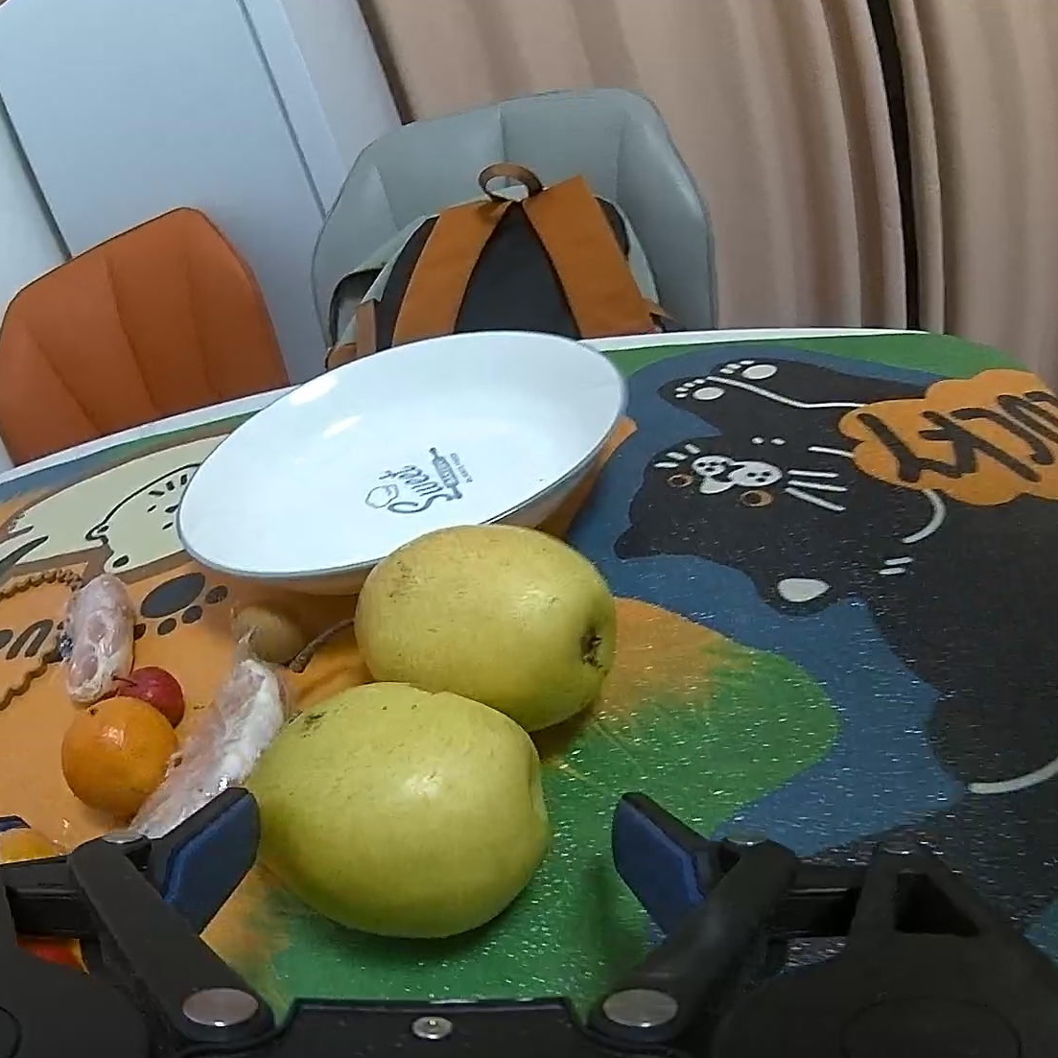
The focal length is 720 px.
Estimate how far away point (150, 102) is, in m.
0.847
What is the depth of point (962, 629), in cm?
19.3
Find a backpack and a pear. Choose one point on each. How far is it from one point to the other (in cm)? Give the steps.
Backpack: at (547, 262), depth: about 63.7 cm
Pear: at (398, 799), depth: about 15.0 cm
Gap across the image: about 41.6 cm
Depth gap = 63.7 - 15.0 = 48.7 cm
Distance = sqrt(gap across the image^2 + depth gap^2) = sqrt(41.6^2 + 48.7^2) = 64.0 cm
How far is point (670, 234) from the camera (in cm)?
61.0
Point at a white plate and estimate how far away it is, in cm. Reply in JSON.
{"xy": [403, 444], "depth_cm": 37.2}
